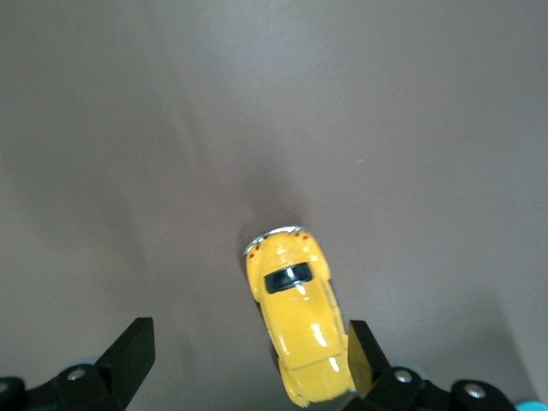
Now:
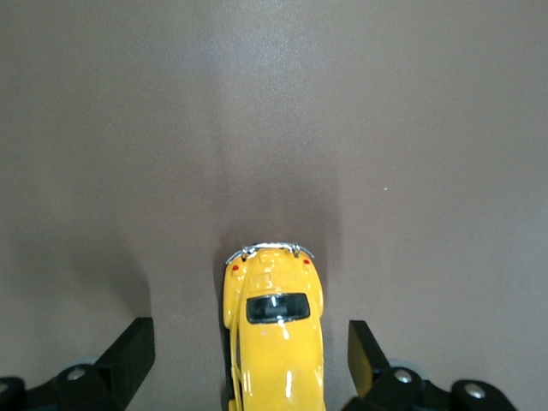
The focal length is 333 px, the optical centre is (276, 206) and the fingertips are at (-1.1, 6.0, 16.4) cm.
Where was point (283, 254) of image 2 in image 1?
[287, 236]
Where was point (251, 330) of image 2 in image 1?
[272, 299]
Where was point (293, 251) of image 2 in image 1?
[294, 231]
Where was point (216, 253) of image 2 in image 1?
[237, 250]
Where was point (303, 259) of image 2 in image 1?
[303, 236]
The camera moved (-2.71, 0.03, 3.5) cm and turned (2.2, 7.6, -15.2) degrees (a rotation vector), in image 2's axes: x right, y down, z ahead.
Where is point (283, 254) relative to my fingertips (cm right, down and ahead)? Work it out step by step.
Same point in image 1: (287, 236)
Lens distortion: small
Without the rotation = (287, 236) rotated by (-2.2, -7.6, 15.2) degrees = (233, 245)
Shift in x = 233 - 283 = -50 px
Pixels from centre = 233 - 276 = -43 px
Depth = (focal length * move right - pixels from centre * move ahead) / shift = (333 * (-2.71) - (-43) * 3.5) / (-50) = (-902.43 - (-150.5)) / (-50) = -751.93 / (-50) = 15.0 cm
Right of the camera = (x - centre x) * depth / focal length = (283 - 276) * 15.0 / 333 = 0.3 cm
Down from the camera = (y - centre y) * depth / focal length = (254 - 206) * 15.0 / 333 = 2.2 cm
Offset = (right, down, depth) - fingertips = (0.3, 2.2, 15.0) - (-1.1, 6.0, 16.4) = (1.4, -3.8, -1.4) cm
Would closing now pinch that exact spot? no
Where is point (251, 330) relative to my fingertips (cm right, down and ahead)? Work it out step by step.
Same point in image 1: (272, 299)
Lens distortion: small
Without the rotation = (272, 299) rotated by (-2.2, -7.6, 15.2) degrees = (201, 304)
Shift in x = 201 - 251 = -50 px
Pixels from centre = 201 - 276 = -75 px
Depth = (focal length * move right - pixels from centre * move ahead) / shift = (333 * (-2.71) - (-75) * 3.5) / (-50) = (-902.43 - (-262.5)) / (-50) = -639.93 / (-50) = 12.8 cm
Right of the camera = (x - centre x) * depth / focal length = (251 - 276) * 12.8 / 333 = -1.0 cm
Down from the camera = (y - centre y) * depth / focal length = (330 - 206) * 12.8 / 333 = 4.8 cm
Offset = (right, down, depth) - fingertips = (-1.0, 4.8, 12.8) - (-1.1, 6.0, 16.4) = (0.1, -1.2, -3.6) cm
Would closing now pinch that exact spot? maybe
